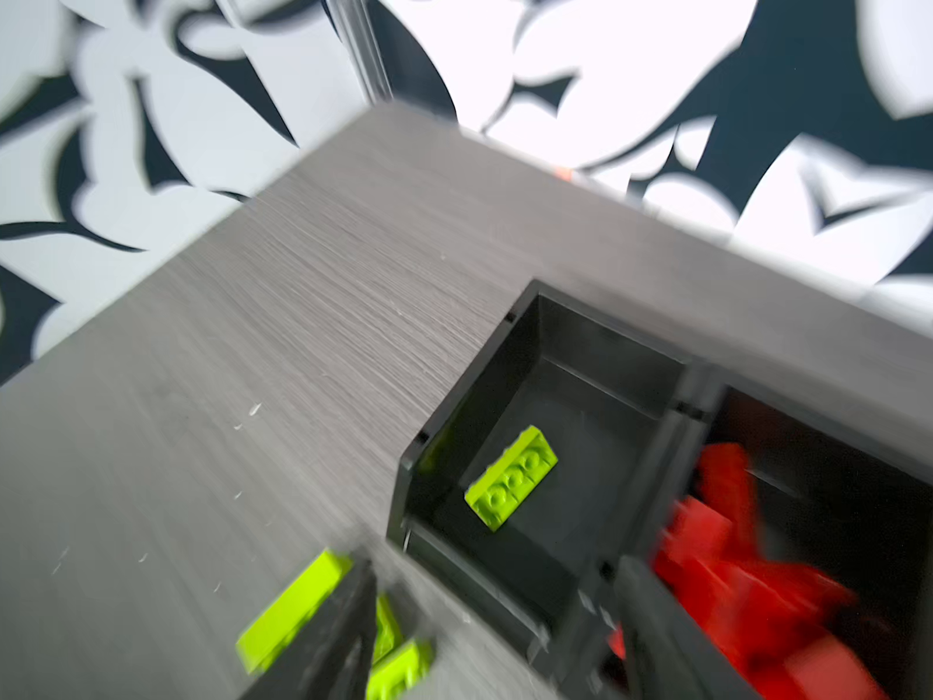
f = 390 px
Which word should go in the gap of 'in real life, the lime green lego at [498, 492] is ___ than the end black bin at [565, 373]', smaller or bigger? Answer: smaller
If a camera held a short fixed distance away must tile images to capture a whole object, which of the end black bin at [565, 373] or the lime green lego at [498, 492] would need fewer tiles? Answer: the lime green lego
